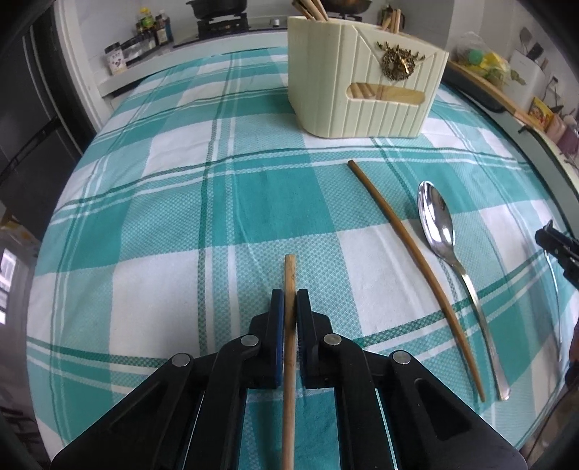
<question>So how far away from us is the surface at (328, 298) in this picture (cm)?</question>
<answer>13.3 cm</answer>
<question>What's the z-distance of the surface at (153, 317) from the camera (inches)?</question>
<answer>4.9 in</answer>
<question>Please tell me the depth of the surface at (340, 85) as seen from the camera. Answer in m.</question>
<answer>0.160 m</answer>
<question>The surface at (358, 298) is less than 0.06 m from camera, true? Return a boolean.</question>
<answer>false</answer>
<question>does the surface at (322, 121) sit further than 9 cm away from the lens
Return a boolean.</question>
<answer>true</answer>
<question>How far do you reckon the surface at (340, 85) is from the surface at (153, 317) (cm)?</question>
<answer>23.6 cm</answer>
